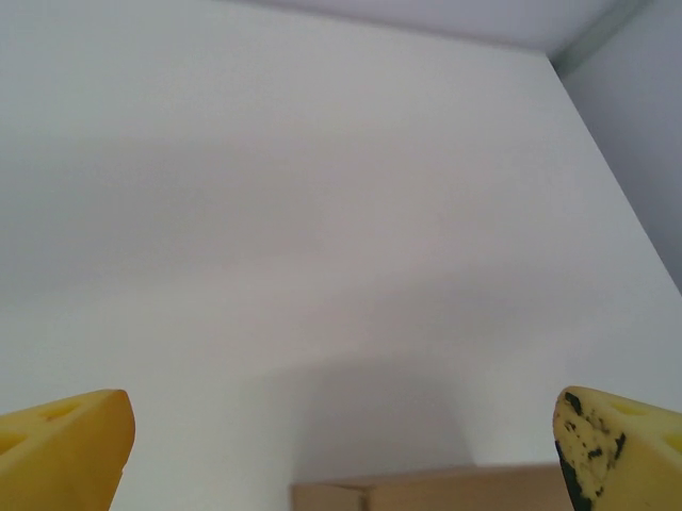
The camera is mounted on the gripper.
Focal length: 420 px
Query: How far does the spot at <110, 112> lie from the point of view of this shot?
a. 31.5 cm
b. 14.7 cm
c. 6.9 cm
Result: a
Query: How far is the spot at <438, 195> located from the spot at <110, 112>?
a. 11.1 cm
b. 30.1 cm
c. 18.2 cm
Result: b
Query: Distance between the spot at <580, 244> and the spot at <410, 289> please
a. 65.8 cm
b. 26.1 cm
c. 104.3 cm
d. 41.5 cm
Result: b
